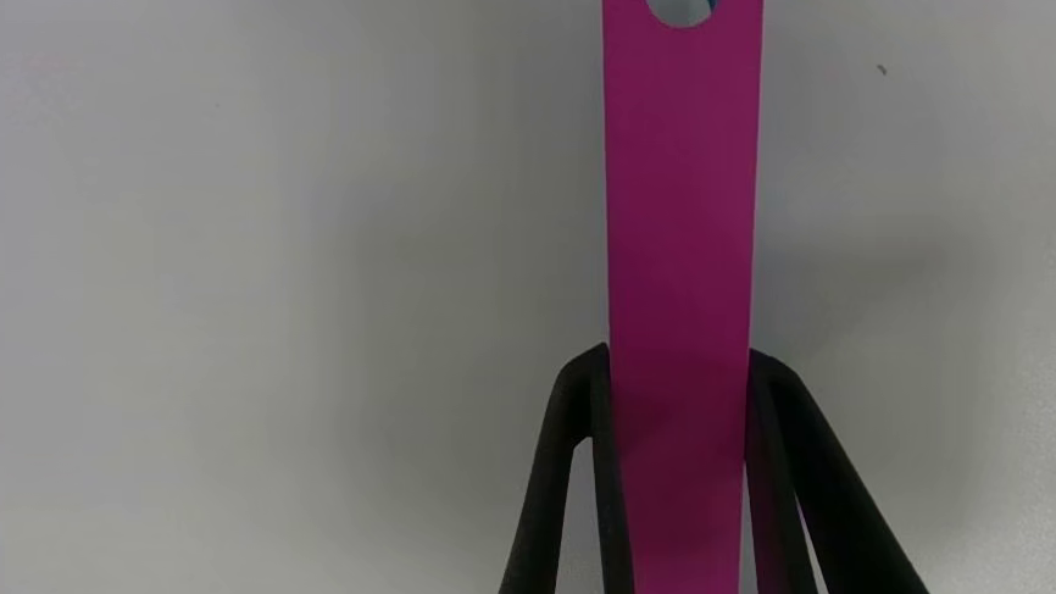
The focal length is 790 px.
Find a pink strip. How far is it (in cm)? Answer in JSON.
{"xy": [681, 75], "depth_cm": 9.6}
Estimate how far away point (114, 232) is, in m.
0.14
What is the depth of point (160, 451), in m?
0.15
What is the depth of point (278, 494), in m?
0.15
